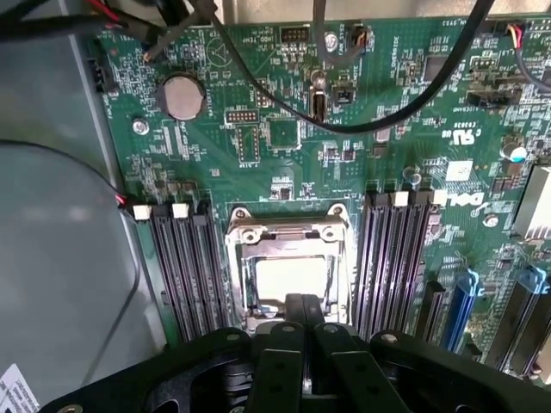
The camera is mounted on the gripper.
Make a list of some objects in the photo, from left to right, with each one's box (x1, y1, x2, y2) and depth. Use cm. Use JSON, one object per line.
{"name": "black cable", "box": [0, 139, 124, 196], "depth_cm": 15.6}
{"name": "black cable", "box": [0, 15, 118, 42], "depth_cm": 8.7}
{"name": "green motherboard", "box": [95, 15, 551, 361], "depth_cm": 17.9}
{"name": "black cable", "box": [110, 8, 165, 45], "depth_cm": 12.2}
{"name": "black cable", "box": [144, 12, 201, 62], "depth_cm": 12.7}
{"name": "black cable", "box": [192, 0, 494, 134], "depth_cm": 16.0}
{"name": "silver CPU socket", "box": [226, 203, 354, 330], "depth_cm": 20.4}
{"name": "black cable", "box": [313, 0, 365, 68], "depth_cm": 15.8}
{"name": "black RAM slot", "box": [355, 191, 432, 338], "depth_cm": 20.5}
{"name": "black RAM slot", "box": [415, 280, 445, 342], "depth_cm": 22.4}
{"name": "blue expansion slot", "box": [440, 268, 484, 352], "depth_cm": 20.9}
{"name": "black RAM slot", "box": [485, 282, 538, 370], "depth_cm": 22.5}
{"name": "black RAM slot", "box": [510, 294, 551, 375], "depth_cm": 24.0}
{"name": "black cable", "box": [514, 47, 551, 93], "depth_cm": 14.1}

